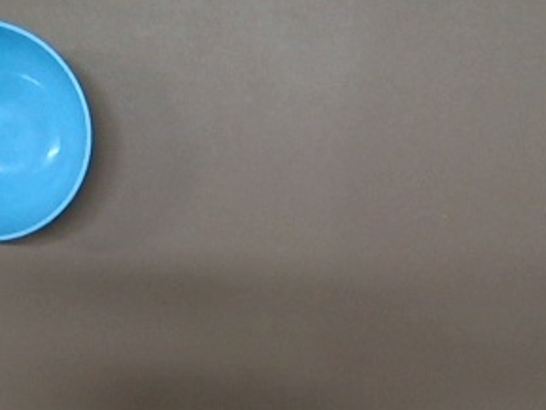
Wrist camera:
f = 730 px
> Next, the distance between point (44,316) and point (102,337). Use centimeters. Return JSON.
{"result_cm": 4.4}
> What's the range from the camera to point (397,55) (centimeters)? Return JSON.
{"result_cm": 51.2}
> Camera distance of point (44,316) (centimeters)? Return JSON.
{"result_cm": 51.3}
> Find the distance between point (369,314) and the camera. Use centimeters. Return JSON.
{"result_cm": 52.7}
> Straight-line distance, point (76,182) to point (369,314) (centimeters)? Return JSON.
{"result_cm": 22.5}
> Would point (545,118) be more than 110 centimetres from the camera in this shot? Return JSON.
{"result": false}
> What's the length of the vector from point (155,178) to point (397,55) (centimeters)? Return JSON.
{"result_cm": 18.4}
